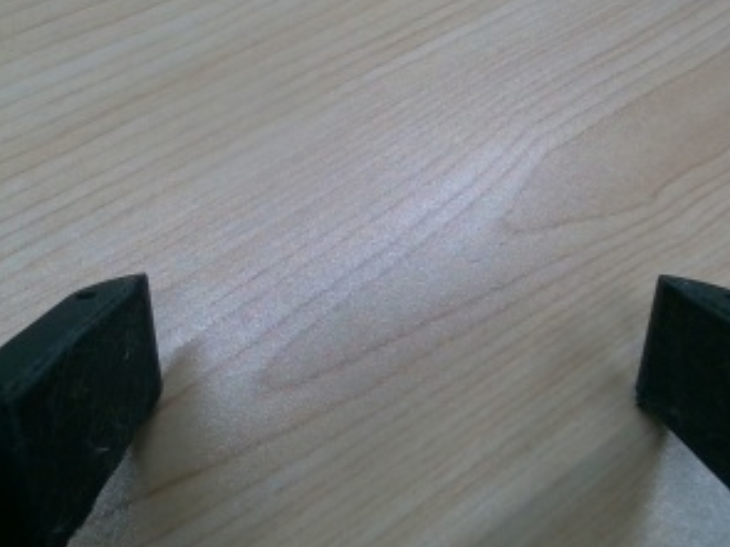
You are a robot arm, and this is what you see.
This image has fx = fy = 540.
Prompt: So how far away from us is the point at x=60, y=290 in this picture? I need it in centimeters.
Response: Somewhere near 10.6 cm.

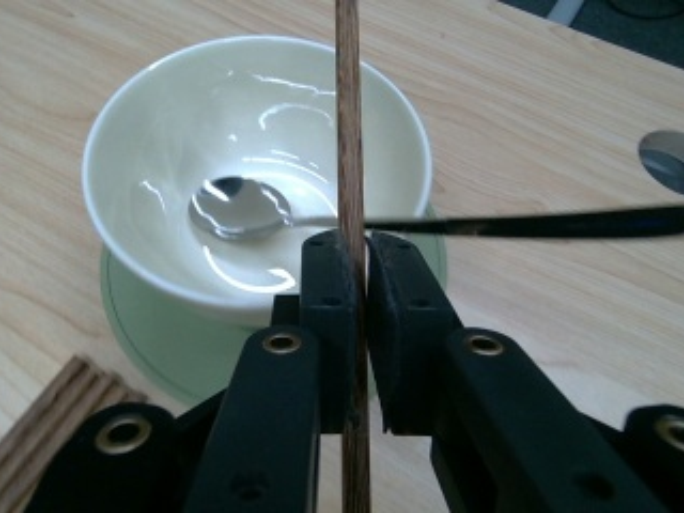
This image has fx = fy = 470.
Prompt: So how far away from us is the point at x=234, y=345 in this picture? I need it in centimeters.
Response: Somewhere near 19.3 cm.

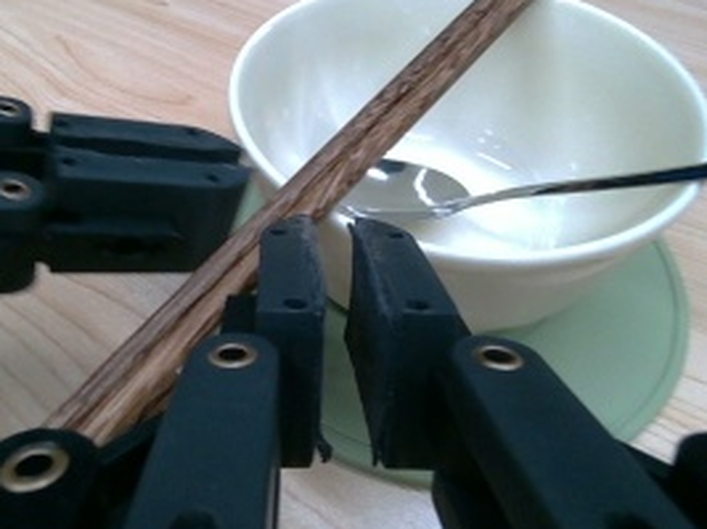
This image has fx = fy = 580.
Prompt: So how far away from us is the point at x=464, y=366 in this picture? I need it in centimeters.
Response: Somewhere near 7.0 cm.

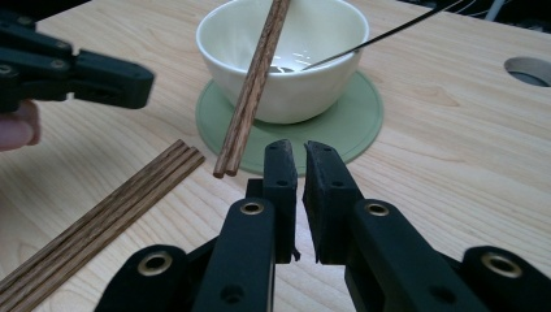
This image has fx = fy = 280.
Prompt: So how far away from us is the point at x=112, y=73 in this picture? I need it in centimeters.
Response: Somewhere near 15.6 cm.

